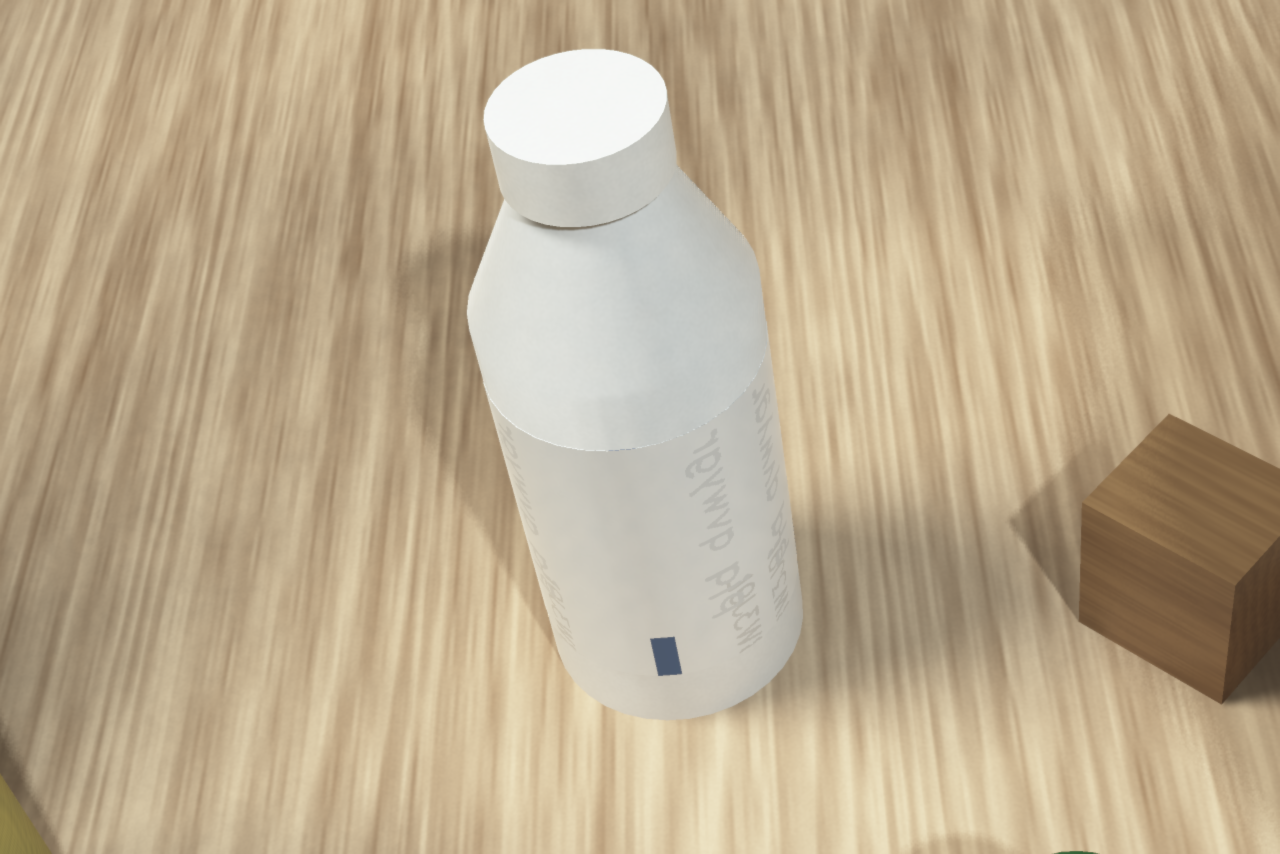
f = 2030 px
Query: Can you tell me which is farther away, the block seen at (1185,557) or pixel (444,611)?
Result: pixel (444,611)
Query: Kindly provide the distance between the bottle seen at (633,395) and the block seen at (1185,557).
Result: 4.3 inches
Query: How far is it from pixel (444,611) over to pixel (716,679)?
Result: 2.7 inches
Query: What's the depth to pixel (395,412)?
Result: 18.8 inches
